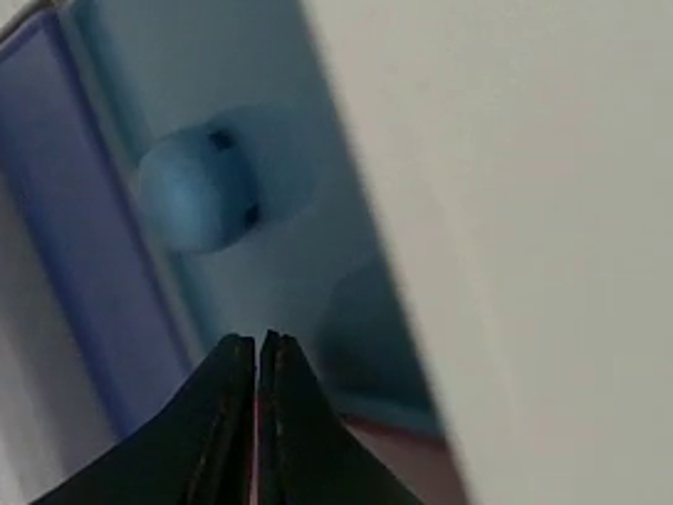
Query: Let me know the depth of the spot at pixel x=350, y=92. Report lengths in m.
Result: 0.108
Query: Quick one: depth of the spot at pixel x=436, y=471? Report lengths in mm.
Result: 125
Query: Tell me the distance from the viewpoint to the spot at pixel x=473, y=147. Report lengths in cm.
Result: 11.7
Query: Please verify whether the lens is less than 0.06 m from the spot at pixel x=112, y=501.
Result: no
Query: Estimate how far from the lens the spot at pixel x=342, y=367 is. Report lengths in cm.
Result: 14.1
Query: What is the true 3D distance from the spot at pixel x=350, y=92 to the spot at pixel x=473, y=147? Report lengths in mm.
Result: 19
